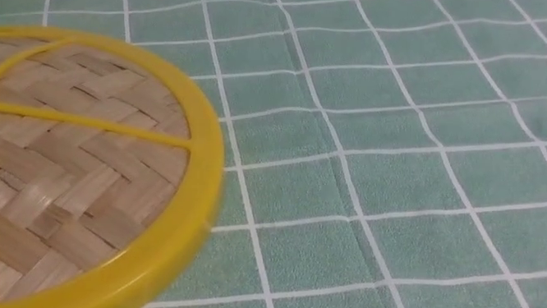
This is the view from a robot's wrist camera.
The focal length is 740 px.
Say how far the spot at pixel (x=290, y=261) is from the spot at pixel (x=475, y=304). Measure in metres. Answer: They're about 0.074 metres apart.
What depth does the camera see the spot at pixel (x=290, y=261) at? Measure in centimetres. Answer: 30.8 centimetres.
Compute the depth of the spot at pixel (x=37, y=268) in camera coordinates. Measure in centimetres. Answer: 26.0 centimetres or so.
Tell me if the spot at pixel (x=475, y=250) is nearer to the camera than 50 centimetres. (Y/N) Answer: Y
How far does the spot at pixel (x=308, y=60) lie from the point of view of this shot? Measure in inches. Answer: That's 16.9 inches.
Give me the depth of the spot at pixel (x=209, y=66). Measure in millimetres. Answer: 421 millimetres, roughly.
